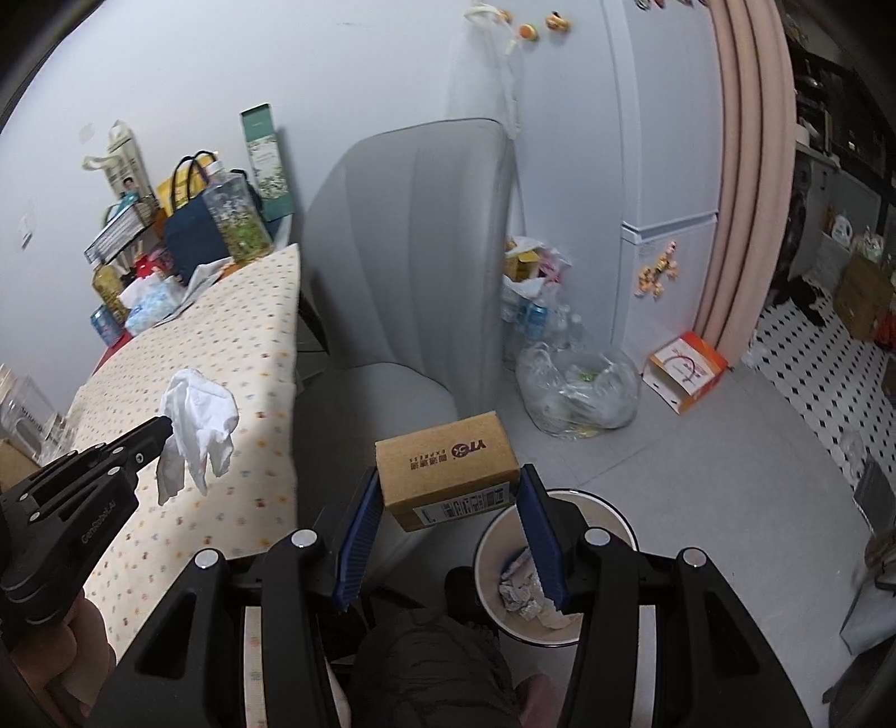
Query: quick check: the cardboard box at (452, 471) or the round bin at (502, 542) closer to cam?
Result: cardboard box
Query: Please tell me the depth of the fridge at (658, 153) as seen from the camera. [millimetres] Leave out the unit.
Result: 536
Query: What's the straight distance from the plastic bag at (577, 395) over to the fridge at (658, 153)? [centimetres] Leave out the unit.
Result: 67.2
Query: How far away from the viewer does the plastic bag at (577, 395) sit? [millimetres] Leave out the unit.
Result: 895
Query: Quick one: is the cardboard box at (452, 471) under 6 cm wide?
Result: Yes.
